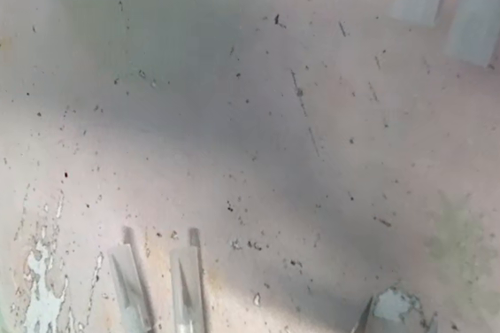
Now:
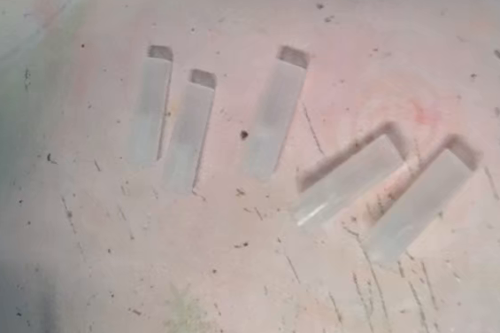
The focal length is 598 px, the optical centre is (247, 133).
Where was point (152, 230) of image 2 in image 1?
[417, 116]
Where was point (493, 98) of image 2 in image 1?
out of view
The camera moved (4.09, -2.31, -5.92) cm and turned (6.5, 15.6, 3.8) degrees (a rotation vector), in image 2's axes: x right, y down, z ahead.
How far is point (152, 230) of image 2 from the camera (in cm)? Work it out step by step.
Same point in image 1: (417, 116)
Lens distortion: small, but non-square pixels can throw off triangulation
Estimated depth: about 24.9 cm
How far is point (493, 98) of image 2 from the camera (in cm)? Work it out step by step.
Same point in image 1: out of view, so can't triangulate
Estimated depth: about 18.7 cm
